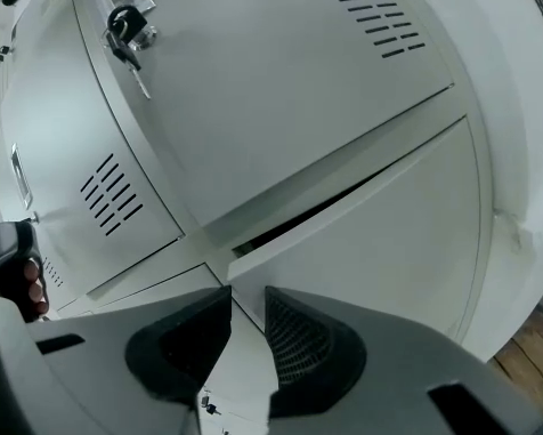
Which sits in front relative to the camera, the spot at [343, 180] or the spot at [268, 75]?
the spot at [268, 75]
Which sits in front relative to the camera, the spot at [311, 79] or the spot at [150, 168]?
the spot at [311, 79]
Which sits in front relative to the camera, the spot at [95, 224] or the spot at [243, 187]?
the spot at [243, 187]
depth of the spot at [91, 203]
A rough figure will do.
121 mm
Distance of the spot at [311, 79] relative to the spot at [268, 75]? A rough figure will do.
27 mm
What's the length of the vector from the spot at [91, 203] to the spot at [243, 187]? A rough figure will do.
167 mm
